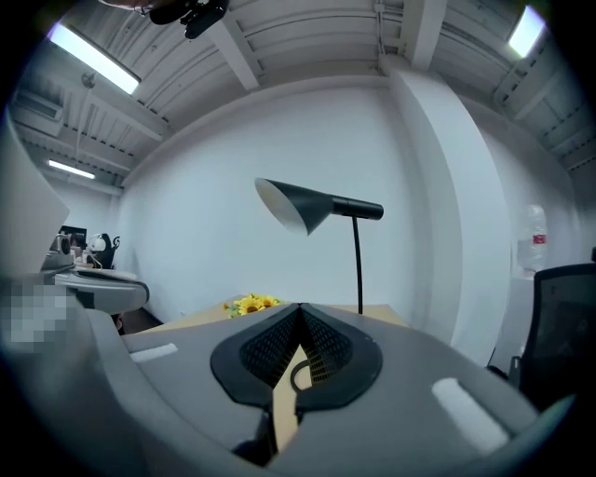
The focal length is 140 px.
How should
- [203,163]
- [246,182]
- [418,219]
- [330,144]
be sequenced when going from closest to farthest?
[418,219] < [330,144] < [246,182] < [203,163]

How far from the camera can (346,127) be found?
0.863 metres

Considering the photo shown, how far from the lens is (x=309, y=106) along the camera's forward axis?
940 millimetres

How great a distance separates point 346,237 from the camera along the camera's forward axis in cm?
83.4

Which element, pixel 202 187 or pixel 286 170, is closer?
pixel 286 170

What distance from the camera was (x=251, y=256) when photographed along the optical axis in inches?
38.60

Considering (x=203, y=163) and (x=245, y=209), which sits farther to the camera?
(x=203, y=163)

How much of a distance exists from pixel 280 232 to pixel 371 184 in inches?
26.30

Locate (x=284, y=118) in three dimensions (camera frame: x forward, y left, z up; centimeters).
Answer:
(98.7, 12.7, 99.7)

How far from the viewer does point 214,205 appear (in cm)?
109.7

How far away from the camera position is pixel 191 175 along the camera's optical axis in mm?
1216

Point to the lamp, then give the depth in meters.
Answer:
[311, 204], 0.242 meters

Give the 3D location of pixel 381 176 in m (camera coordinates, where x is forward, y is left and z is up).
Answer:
(0.798, -0.531, 0.387)

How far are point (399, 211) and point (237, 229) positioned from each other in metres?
1.130

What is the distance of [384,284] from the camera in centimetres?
76.0

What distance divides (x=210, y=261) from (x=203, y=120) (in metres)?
1.641

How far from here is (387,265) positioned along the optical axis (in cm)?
76.2

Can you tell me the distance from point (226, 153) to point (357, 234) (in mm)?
1360
